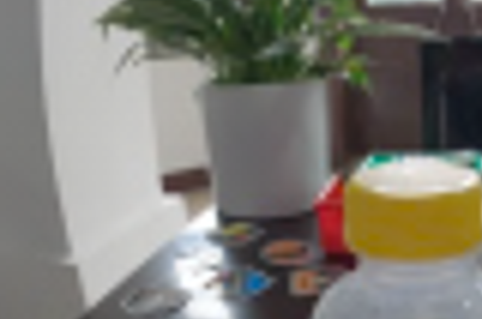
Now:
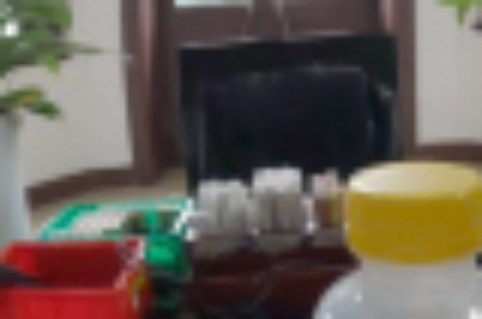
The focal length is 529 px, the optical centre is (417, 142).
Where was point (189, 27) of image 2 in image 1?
[381, 24]
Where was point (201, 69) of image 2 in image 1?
[442, 59]
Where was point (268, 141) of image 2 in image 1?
out of view
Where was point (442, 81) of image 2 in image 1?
out of view
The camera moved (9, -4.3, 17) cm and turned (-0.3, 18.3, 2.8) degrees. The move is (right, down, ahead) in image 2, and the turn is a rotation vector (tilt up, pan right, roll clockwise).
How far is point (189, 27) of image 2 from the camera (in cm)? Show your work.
In image 1: (381, 24)
Lens distortion: too large to triangulate
Depth ≈ 340.5 cm
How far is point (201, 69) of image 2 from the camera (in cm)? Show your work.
In image 1: (442, 59)
Lens distortion: too large to triangulate
Depth ≈ 95.5 cm
